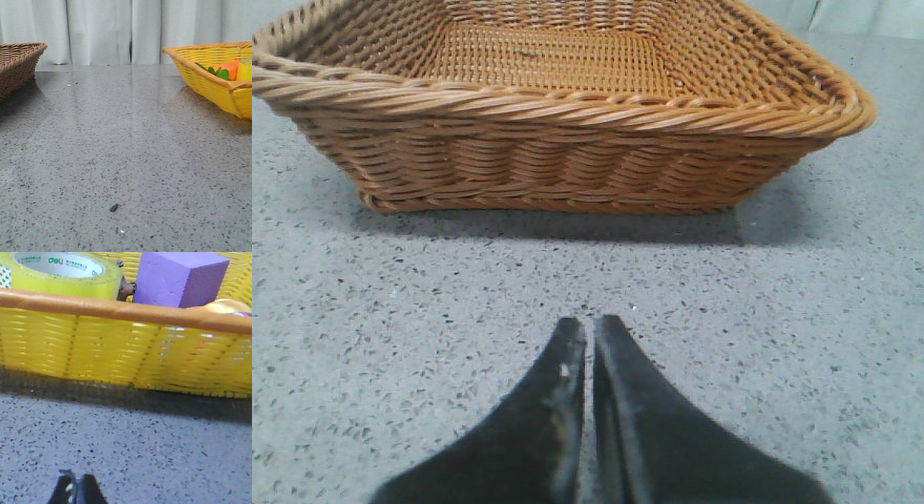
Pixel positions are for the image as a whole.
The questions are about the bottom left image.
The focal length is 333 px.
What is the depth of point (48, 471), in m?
0.18
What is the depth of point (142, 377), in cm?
22.8
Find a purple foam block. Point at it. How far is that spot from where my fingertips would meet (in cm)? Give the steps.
Where the fingertips would meet: at (79, 498), depth ≈ 11.7 cm
Purple foam block: at (177, 277), depth ≈ 31.2 cm
Forward = object depth - fingertip depth = 31.2 - 11.7 = 19.5 cm
Right of the fingertips ≈ 9.2 cm
Down from the fingertips ≈ -15.3 cm
Straight-line distance = sqrt(forward^2 + right^2 + down^2) = sqrt(19.5^2 + 9.2^2 + (-15.3)^2) = 26.4 cm
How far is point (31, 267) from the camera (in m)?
0.31
